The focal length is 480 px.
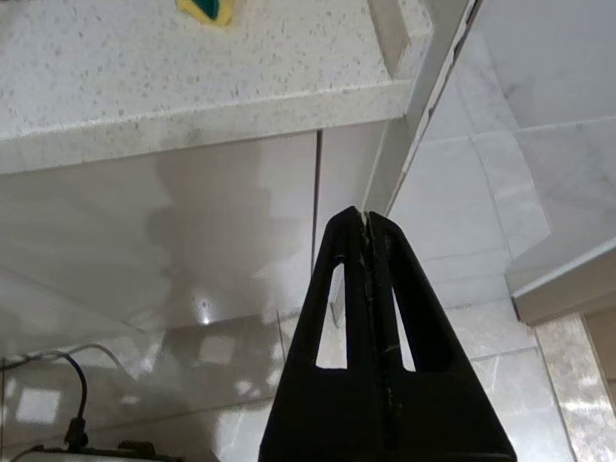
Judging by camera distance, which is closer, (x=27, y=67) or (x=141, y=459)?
(x=27, y=67)

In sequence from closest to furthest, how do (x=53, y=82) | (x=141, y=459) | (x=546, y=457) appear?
(x=53, y=82) < (x=141, y=459) < (x=546, y=457)

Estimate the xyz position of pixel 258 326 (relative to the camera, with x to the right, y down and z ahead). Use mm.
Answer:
(-127, 242, 1191)

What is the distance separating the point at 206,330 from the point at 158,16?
38.10 inches

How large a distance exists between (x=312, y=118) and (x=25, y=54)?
18.1 cm

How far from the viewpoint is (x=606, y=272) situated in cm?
85.0

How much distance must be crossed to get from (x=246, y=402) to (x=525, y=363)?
0.682 metres

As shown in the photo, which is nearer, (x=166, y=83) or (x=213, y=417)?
(x=166, y=83)

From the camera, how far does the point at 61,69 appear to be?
293mm

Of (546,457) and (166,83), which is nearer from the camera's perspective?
(166,83)

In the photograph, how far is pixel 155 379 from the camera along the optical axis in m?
1.143

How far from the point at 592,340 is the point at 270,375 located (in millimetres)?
784

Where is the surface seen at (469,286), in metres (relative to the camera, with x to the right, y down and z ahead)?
(0.344, 0.119, 1.009)

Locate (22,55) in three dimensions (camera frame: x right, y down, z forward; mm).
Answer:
(-175, -107, 296)

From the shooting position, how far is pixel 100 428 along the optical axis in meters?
1.103

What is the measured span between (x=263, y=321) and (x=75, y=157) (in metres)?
0.928

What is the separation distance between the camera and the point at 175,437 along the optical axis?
109.7cm

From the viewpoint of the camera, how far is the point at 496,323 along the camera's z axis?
1181mm

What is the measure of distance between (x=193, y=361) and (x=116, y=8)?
979mm

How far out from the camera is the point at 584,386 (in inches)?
43.75

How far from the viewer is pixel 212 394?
3.715 ft

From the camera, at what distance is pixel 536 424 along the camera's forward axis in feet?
3.534

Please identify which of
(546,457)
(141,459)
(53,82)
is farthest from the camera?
(546,457)
